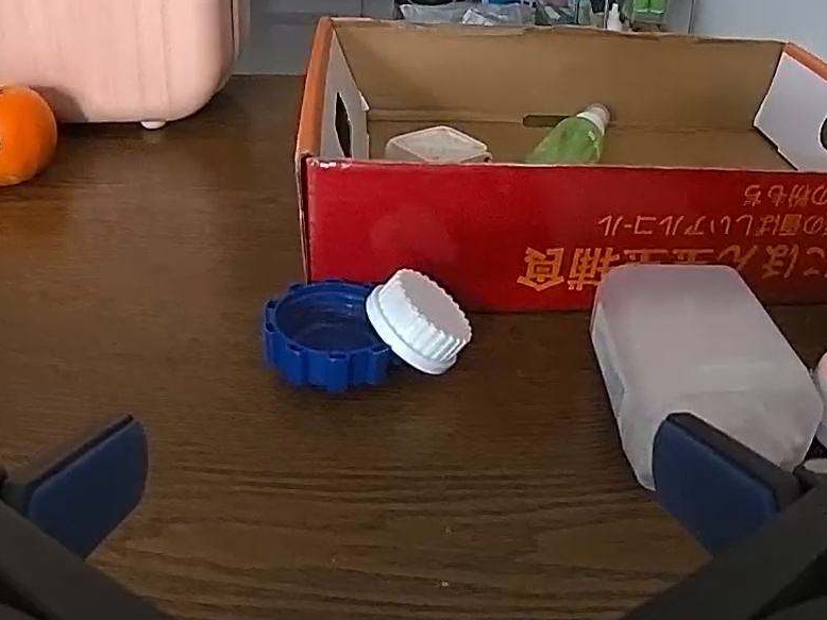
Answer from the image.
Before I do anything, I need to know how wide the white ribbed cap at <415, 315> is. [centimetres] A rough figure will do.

4 cm

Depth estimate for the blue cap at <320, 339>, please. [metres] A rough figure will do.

0.30 m

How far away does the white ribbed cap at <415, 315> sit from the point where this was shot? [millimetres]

283 mm

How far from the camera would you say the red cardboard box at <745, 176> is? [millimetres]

307 mm

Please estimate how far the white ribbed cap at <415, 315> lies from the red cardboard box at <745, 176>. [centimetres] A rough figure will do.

15 cm

